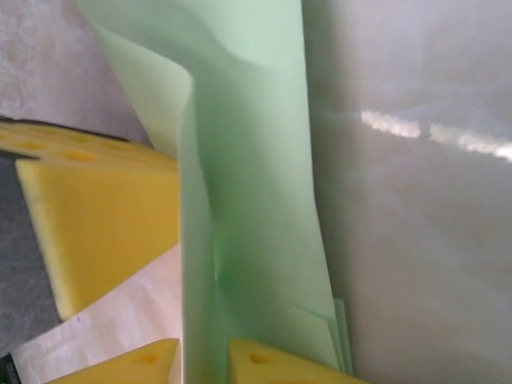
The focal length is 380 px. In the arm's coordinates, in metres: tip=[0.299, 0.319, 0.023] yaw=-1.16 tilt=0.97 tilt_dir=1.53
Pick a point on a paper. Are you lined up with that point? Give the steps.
Paper: pixel (251, 149)
Where the gripper would land if lowered vertically: (205, 356)
Offset right in the picture ~ 0.011 m
Offset up in the picture ~ 0.049 m
Picture right, in the arm's axes = (cos(yaw), sin(yaw)) = (cos(-1.16), sin(-1.16)) = (0.399, -0.917)
Picture up, in the arm's axes = (-sin(yaw), cos(yaw)) = (0.917, 0.399)
Move = offset right * picture right + offset up * picture up = 0.011 * (0.399, -0.917) + 0.049 * (0.917, 0.399) = (0.049, 0.009) m
New position = tip + move = (0.299, 0.319) + (0.049, 0.009) = (0.348, 0.328) m
Distance to move = sqrt(0.049**2 + 0.009**2) = 0.050 m
Lined up (within 0.02 m)? 0.050 >= 0.02, so no
